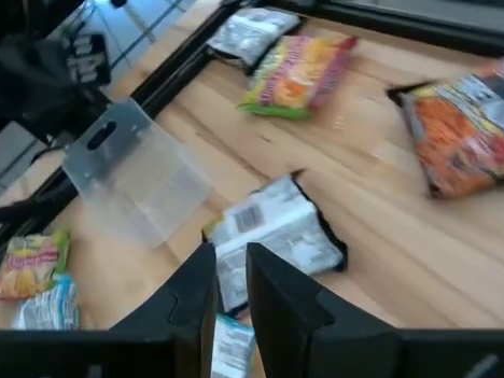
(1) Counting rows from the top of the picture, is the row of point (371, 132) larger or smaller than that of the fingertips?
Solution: Smaller.
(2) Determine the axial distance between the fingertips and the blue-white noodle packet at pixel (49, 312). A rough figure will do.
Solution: Around 0.24 m.
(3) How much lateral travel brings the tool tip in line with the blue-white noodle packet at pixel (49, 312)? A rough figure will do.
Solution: Left 0.19 m.
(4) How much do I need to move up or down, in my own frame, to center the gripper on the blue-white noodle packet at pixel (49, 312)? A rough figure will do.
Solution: Down 0.22 m.
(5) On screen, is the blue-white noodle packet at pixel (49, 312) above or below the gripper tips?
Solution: Below.
